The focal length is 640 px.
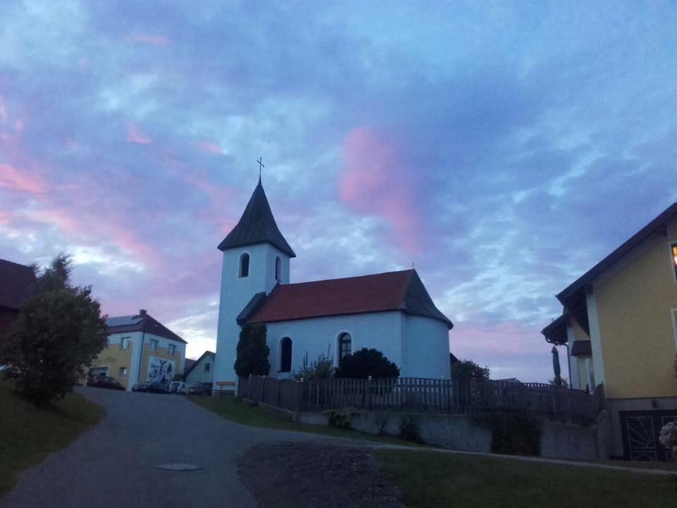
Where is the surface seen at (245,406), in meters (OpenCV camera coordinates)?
(-4.66, 7.67, 31.92)

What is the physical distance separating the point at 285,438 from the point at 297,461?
4818 millimetres

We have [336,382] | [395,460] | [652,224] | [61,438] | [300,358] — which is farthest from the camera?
[300,358]

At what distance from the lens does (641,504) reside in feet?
30.6

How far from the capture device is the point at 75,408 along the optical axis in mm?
22938

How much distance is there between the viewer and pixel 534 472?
11328mm

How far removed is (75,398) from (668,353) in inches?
896

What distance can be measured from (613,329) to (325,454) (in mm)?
13574

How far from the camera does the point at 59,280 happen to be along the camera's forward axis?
116 feet

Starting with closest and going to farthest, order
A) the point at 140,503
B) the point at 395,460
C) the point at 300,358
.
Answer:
the point at 140,503 → the point at 395,460 → the point at 300,358

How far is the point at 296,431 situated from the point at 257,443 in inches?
204

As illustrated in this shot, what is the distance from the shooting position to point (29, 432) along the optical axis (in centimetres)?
1581

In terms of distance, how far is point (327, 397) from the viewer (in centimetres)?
2656

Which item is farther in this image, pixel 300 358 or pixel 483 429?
pixel 300 358

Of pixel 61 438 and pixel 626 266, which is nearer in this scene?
pixel 61 438

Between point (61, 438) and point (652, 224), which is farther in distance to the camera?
point (652, 224)

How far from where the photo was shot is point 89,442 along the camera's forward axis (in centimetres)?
1658

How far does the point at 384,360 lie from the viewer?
3122 cm

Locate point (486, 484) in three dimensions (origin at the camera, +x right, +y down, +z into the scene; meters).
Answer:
(2.50, 3.89, 10.73)

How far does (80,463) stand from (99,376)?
3547cm

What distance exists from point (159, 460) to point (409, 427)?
11.2 m

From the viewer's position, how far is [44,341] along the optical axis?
19.6 m

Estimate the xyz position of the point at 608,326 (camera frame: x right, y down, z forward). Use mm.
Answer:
(9748, 2612, 22953)
